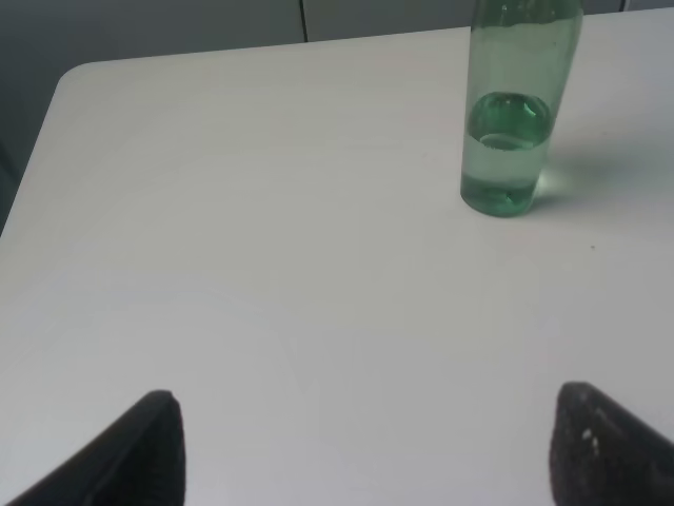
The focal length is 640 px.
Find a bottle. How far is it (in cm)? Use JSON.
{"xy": [522, 39], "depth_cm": 38.7}
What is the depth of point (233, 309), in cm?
45.6
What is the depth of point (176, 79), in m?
0.656
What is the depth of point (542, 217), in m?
0.497
